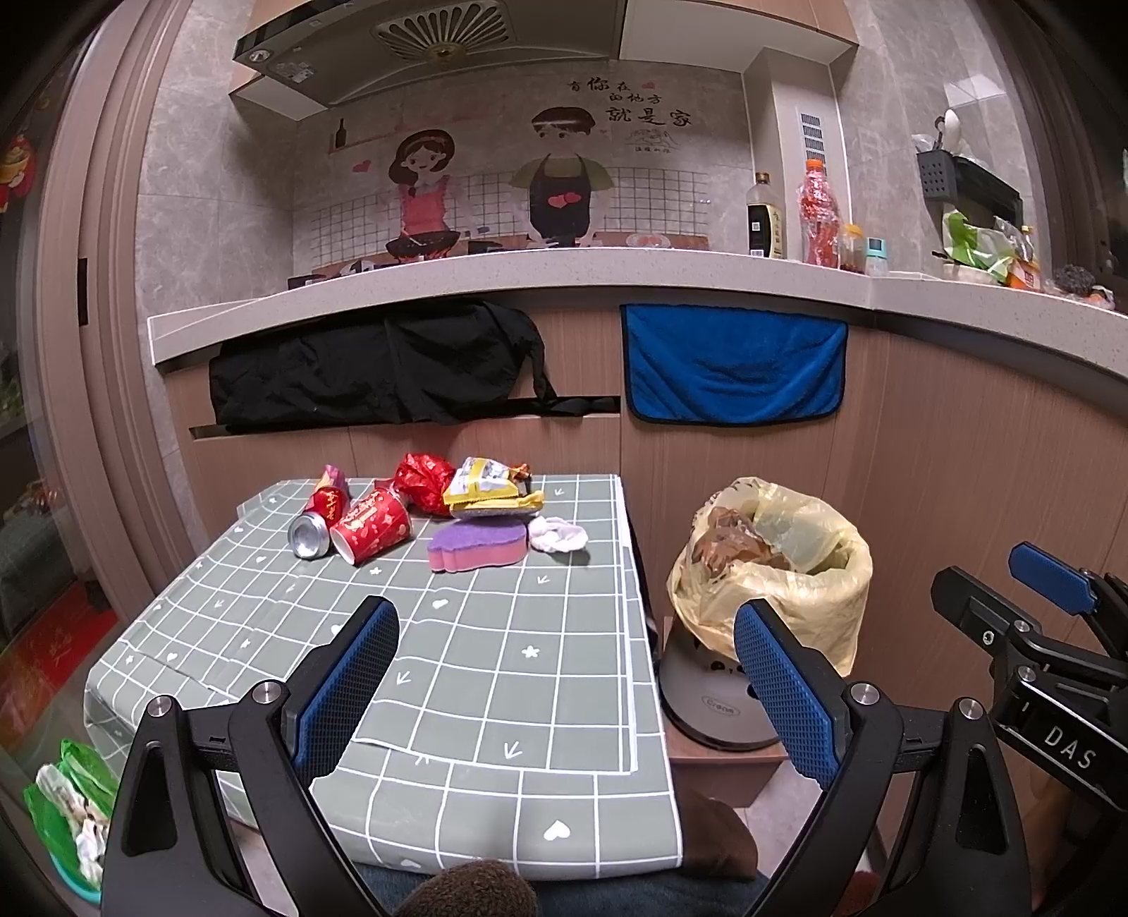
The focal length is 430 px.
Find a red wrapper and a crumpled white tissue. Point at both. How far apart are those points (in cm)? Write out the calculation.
Red wrapper: pixel (421, 480), depth ≈ 53.2 cm
Crumpled white tissue: pixel (559, 535), depth ≈ 47.6 cm
Difference in the image plane ≈ 18.6 cm
Depth difference = 53.2 - 47.6 = 5.6 cm
Distance = √(difference in the image plane² + depth difference²) = √(18.6² + 5.6²) = 19.4 cm
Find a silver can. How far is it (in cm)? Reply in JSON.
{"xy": [309, 535], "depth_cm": 45.4}
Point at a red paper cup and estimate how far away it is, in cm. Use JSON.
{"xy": [372, 524], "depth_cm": 45.9}
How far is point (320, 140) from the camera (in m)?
0.884
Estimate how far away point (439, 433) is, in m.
0.652
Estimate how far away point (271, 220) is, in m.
0.890
